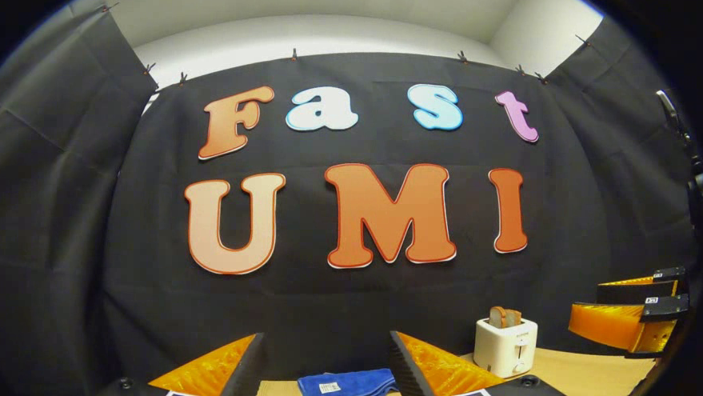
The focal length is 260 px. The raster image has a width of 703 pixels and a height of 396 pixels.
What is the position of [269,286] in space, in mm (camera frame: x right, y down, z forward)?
(-201, 247, 577)

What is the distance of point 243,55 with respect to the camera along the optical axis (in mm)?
1107

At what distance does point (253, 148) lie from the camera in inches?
28.81

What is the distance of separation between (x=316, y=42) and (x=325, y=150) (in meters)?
0.936

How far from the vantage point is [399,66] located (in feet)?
3.056

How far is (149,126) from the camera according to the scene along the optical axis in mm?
761

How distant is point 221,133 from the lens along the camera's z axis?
76.9 centimetres

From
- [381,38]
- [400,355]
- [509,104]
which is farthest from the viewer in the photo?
[381,38]

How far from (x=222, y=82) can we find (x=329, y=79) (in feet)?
1.516

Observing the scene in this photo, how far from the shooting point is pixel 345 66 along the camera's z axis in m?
0.933

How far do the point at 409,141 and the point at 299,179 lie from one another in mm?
358

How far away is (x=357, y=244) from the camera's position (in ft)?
2.068

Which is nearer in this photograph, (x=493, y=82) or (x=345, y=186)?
(x=345, y=186)

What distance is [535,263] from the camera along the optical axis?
0.648 m

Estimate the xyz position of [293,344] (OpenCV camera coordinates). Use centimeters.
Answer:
(-14.5, 42.8, 54.9)

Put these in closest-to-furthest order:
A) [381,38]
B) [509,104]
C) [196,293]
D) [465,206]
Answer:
[196,293] → [465,206] → [509,104] → [381,38]

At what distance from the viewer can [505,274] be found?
2.104 ft

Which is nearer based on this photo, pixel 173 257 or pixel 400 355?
pixel 400 355

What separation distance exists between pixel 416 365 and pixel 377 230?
0.554 meters

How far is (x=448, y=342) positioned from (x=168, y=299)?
0.828m

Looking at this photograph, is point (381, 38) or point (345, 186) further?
point (381, 38)

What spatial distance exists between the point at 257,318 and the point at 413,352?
0.583 meters

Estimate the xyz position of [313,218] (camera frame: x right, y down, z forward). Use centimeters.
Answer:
(-9.6, 5.7, 63.7)
